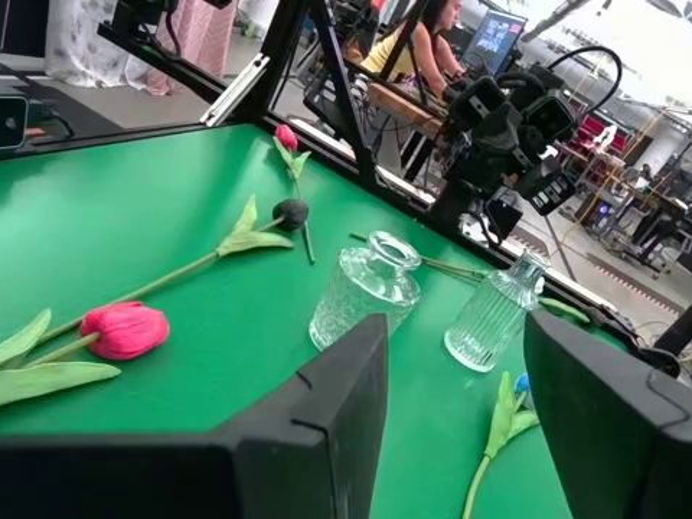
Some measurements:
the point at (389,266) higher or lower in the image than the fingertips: Higher
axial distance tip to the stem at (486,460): 7 in
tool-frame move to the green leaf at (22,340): Left by 8 in, down by 3 in, forward by 5 in
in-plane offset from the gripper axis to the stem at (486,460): Right by 2 in, down by 9 in
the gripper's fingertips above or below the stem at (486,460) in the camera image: Above
